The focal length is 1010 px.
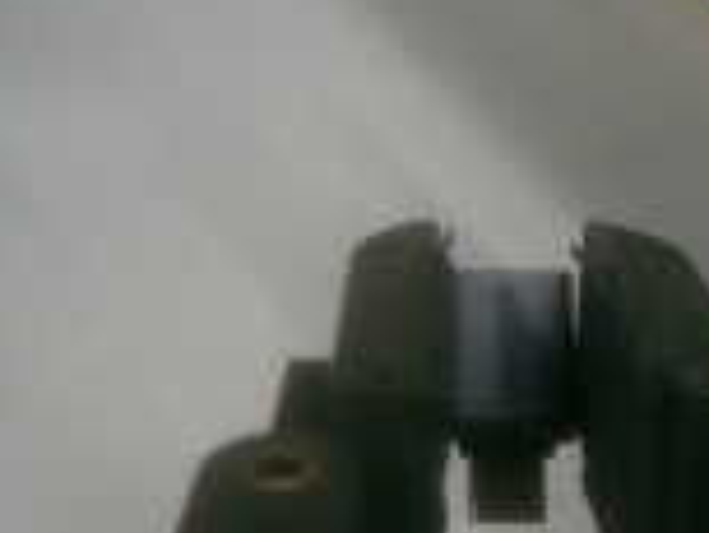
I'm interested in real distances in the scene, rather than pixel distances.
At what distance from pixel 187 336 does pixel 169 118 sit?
0.060 meters

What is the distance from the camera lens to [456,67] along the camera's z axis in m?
0.256

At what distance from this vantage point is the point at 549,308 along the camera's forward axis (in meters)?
0.089

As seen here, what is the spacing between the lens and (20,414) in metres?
0.212

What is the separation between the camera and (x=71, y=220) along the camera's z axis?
0.770 ft

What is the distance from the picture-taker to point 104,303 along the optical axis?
0.736 ft

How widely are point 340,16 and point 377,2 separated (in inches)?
0.43

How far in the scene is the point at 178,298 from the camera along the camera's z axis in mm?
225

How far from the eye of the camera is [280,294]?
22.5 centimetres

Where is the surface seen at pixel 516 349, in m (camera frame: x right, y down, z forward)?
(0.014, 0.007, 0.088)

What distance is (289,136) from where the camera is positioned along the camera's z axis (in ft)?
0.806

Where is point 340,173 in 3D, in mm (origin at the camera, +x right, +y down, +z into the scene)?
(-3, -22, 241)

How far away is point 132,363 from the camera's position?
21.7 cm

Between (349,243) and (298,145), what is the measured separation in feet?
0.099

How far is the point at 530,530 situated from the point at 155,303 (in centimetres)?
9.4

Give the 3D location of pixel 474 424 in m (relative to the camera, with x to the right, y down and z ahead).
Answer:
(0.010, 0.013, 0.085)
